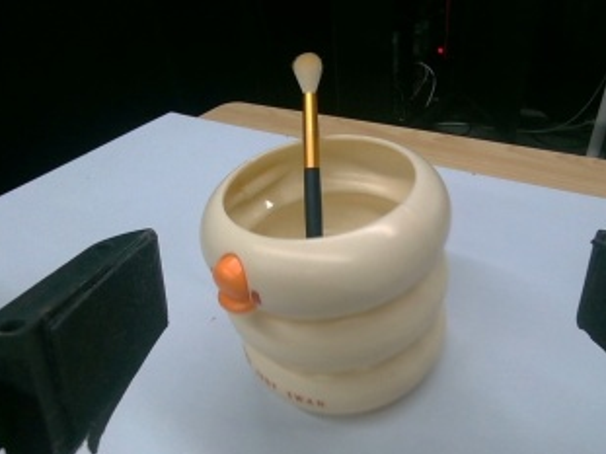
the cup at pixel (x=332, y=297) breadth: 91 millimetres.
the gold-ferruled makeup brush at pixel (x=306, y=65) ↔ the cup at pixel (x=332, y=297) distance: 116 millimetres.
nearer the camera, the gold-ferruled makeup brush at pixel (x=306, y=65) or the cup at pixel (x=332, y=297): The cup.
